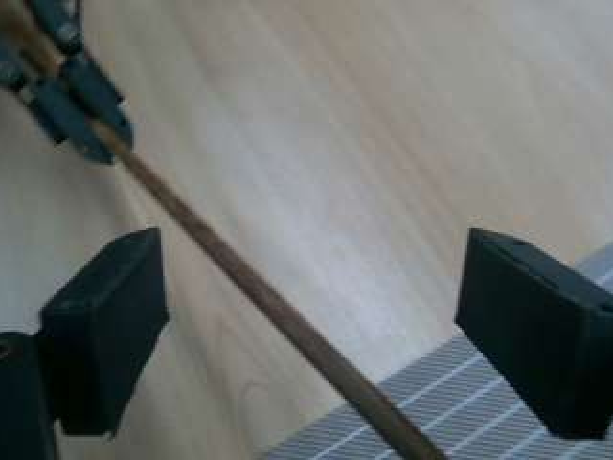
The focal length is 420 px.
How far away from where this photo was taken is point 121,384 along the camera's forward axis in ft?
0.233

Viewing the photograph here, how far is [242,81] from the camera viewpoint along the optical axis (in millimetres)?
240

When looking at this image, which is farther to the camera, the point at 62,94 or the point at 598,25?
the point at 598,25

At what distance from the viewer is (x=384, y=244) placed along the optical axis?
21.3cm

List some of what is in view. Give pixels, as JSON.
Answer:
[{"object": "stick", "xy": [253, 292]}]

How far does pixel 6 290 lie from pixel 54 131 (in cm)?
8.4

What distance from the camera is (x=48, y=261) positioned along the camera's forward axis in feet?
0.621

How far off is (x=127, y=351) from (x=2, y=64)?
0.128 meters

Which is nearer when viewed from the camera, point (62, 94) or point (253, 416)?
point (62, 94)

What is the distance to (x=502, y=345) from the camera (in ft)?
0.279

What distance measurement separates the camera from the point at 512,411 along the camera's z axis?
0.629 feet

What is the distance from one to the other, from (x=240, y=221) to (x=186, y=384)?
0.080 m

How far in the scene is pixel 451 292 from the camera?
0.208 meters

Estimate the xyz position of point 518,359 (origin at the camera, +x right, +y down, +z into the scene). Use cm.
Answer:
(4.0, 2.4, 8.1)

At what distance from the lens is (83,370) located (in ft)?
0.206

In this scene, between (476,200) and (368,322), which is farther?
(476,200)

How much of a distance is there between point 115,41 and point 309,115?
12.6 cm

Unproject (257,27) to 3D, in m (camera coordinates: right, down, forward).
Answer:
(-0.031, -0.126, 0.256)
